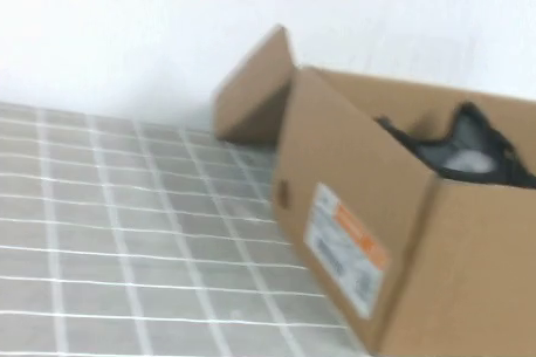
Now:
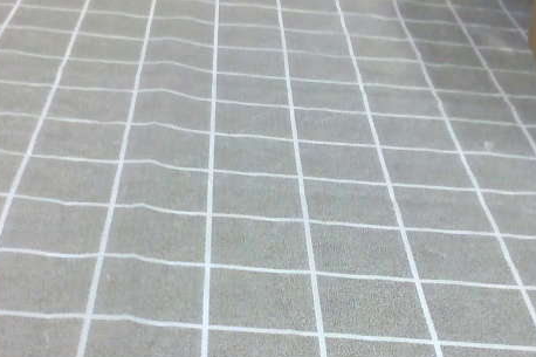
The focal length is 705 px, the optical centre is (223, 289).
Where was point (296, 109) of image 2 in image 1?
[61, 282]
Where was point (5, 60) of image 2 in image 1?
out of view
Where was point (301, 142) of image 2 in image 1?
[64, 316]
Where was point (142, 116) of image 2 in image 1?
out of view
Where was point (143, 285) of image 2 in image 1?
out of view
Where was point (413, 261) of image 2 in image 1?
out of view
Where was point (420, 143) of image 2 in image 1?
[177, 313]
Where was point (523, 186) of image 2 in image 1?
[266, 352]
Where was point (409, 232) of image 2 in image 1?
out of view
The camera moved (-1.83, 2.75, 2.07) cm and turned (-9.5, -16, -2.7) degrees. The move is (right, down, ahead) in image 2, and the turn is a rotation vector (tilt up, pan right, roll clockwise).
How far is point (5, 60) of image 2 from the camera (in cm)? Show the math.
Same point in image 1: out of view, so can't triangulate
Depth by eye ~ 44.0 cm
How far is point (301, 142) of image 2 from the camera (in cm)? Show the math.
Same point in image 1: (64, 316)
Lens distortion: small
Without the rotation = (64, 316) rotated by (9.5, 16, 2.7) degrees = (265, 196)
Shift in y = 196 - 142 = 54 px
Pixels from centre = 196 - 289 = -93 px
Depth = (focal length * move down - pixels from centre * move ahead) / shift = (705 * 2.75 - (-93) * 2.07) / 54 = (1938.75 - (-192.51)) / 54 = 2131.26 / 54 = 39.5 cm
